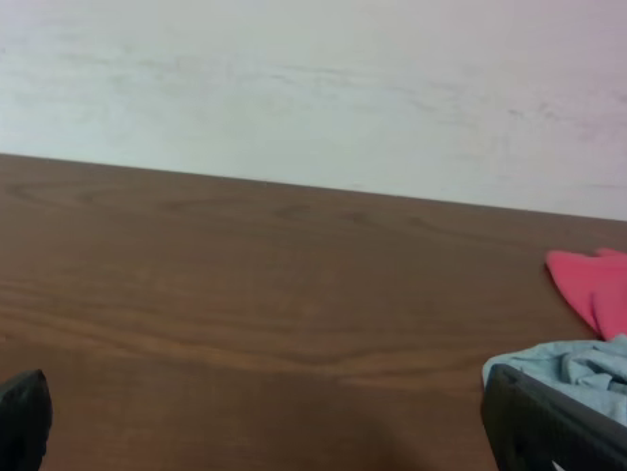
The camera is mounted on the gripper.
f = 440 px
the blue-grey garment at pixel 607,373 offset from the fingertips along pointing direction:
16.2 centimetres
left or right from the gripper to the blue-grey garment at pixel 607,373:
right
